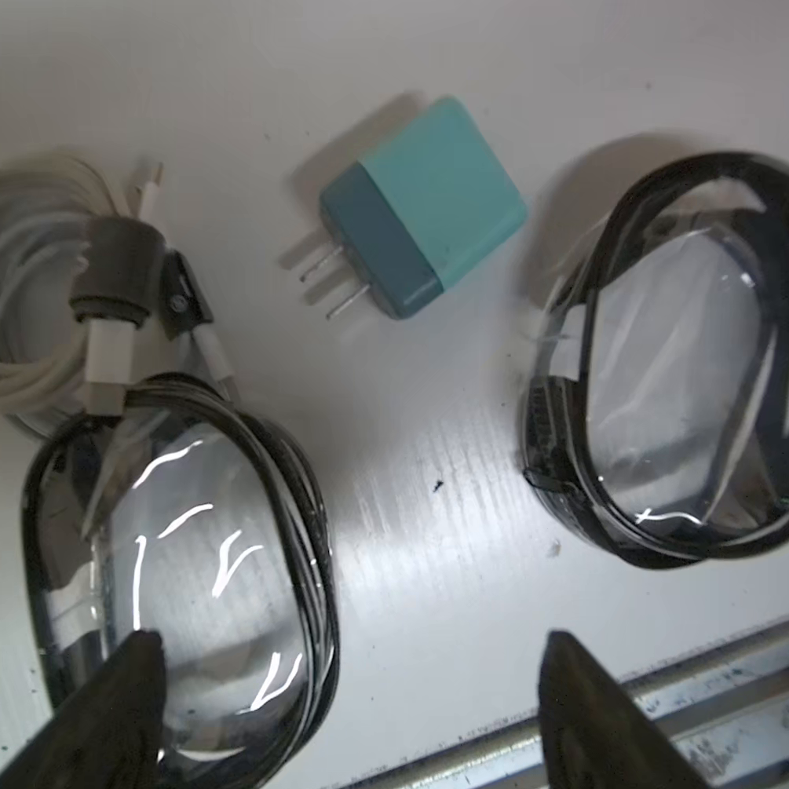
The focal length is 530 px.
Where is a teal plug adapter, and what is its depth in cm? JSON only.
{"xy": [425, 209], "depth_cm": 13.9}
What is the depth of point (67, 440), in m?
0.136
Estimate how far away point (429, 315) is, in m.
0.166
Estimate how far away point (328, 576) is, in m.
0.155
